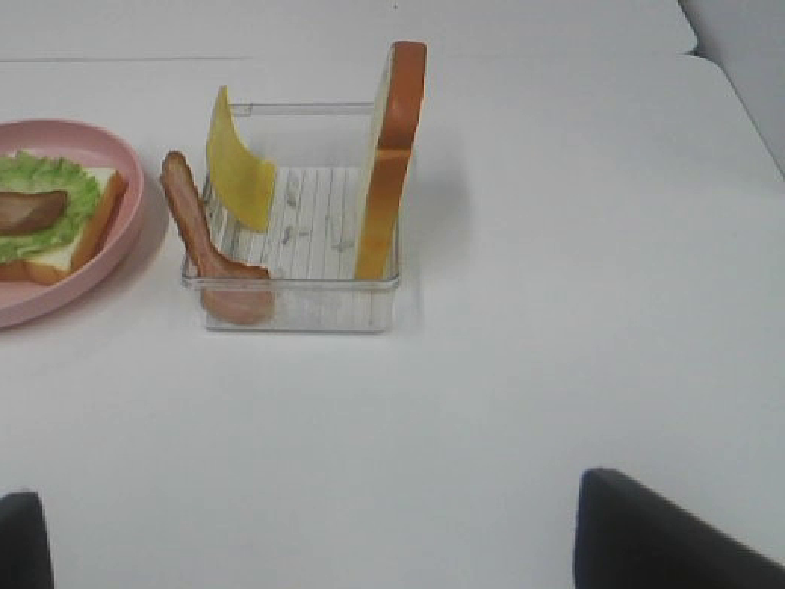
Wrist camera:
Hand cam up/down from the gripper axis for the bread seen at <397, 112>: up
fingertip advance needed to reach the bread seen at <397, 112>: 33 centimetres
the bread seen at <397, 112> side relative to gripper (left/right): right
